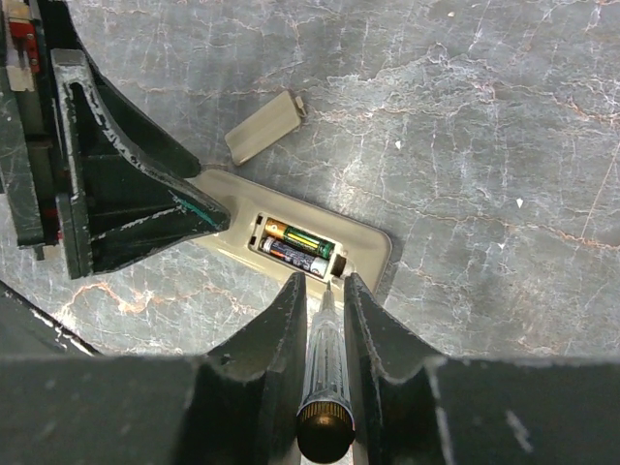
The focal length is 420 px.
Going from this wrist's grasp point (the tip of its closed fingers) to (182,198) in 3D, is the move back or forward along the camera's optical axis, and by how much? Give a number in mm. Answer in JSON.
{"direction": "forward", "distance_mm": 68}

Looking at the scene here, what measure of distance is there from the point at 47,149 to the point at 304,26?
0.163m

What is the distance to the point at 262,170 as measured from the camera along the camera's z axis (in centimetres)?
27.2

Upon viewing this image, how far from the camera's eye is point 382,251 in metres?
0.232

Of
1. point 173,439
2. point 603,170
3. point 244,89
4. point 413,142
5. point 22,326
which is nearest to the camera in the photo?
point 173,439

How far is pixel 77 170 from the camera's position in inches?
6.76

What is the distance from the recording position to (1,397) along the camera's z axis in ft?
0.110

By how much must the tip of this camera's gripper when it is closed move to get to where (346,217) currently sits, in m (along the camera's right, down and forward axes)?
(0.016, -0.026, 0.098)

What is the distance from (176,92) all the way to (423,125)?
0.176m

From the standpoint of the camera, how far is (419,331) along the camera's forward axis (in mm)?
232

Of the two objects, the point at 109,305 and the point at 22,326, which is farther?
the point at 22,326

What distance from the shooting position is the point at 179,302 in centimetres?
29.9

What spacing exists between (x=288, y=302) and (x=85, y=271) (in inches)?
5.16

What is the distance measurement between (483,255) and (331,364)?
145mm

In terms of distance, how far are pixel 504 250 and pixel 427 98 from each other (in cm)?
9.3

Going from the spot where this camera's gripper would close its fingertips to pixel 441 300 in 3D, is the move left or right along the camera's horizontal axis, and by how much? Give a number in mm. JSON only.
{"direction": "right", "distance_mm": 66}

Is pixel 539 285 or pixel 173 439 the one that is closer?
pixel 173 439

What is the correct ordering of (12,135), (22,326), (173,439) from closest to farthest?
(173,439) → (12,135) → (22,326)

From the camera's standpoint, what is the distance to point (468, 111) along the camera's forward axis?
8.71 inches

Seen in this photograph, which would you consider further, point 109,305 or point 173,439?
point 109,305

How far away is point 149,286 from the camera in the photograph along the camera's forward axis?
31.0 centimetres

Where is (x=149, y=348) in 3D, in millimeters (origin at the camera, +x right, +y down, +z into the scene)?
(-116, 84, 310)

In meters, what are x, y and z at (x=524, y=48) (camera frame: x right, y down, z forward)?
(0.111, -0.095, 0.210)

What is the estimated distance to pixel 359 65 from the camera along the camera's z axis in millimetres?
245

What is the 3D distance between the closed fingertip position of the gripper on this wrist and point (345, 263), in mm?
83

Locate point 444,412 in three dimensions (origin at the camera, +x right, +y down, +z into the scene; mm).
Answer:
(11, 14, 32)

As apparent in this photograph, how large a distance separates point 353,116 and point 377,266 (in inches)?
3.54
